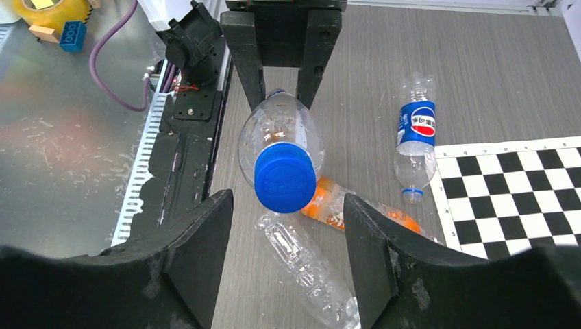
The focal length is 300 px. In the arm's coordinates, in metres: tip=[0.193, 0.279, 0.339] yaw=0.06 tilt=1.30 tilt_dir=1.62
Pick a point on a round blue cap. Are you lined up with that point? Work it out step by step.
Round blue cap: pixel (285, 177)
Spot straight below the gripper: (285, 198)
Gap right in the image ≈ -0.001 m
Gap up in the image ≈ 0.006 m
Image right, in the arm's axes = (cos(yaw), sin(yaw)) = (cos(0.06), sin(0.06)) = (0.998, 0.060)
Image up, in the arm's axes = (-sin(yaw), cos(yaw)) = (-0.060, 0.998)
Move = gap right × image right + gap up × image up = -0.001 × (0.998, 0.060) + 0.006 × (-0.060, 0.998) = (-0.001, 0.006) m
New position = tip + move = (0.193, 0.279) + (-0.001, 0.006) = (0.192, 0.285) m
Length of the move = √((-0.001)² + 0.006²) = 0.006 m
Lined up (within 0.02 m)? 0.006 < 0.02, so yes
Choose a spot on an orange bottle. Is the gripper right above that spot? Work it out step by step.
Orange bottle: pixel (323, 209)
Spot straight below the gripper: (285, 198)
Gap right in the image ≈ 0.058 m
Gap up in the image ≈ 0.068 m (measured in the arm's xy plane; from this camera angle, the point appears below the landing spot)
Image right, in the arm's axes = (cos(yaw), sin(yaw)) = (cos(0.06), sin(0.06)) = (0.998, 0.060)
Image up, in the arm's axes = (-sin(yaw), cos(yaw)) = (-0.060, 0.998)
Move = gap right × image right + gap up × image up = 0.058 × (0.998, 0.060) + 0.068 × (-0.060, 0.998) = (0.054, 0.071) m
New position = tip + move = (0.193, 0.279) + (0.054, 0.071) = (0.247, 0.350) m
Length of the move = √(0.054² + 0.071²) = 0.089 m
Lined up (within 0.02 m)? 0.089 ≥ 0.02, so no
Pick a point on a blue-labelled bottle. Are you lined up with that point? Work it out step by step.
Blue-labelled bottle: pixel (414, 164)
Spot straight below the gripper: (285, 198)
Gap right in the image ≈ 0.203 m
Gap up in the image ≈ 0.141 m
Image right, in the arm's axes = (cos(yaw), sin(yaw)) = (cos(0.06), sin(0.06)) = (0.998, 0.060)
Image up, in the arm's axes = (-sin(yaw), cos(yaw)) = (-0.060, 0.998)
Move = gap right × image right + gap up × image up = 0.203 × (0.998, 0.060) + 0.141 × (-0.060, 0.998) = (0.194, 0.153) m
New position = tip + move = (0.193, 0.279) + (0.194, 0.153) = (0.387, 0.432) m
Length of the move = √(0.194² + 0.153²) = 0.247 m
Lined up (within 0.02 m)? 0.247 ≥ 0.02, so no
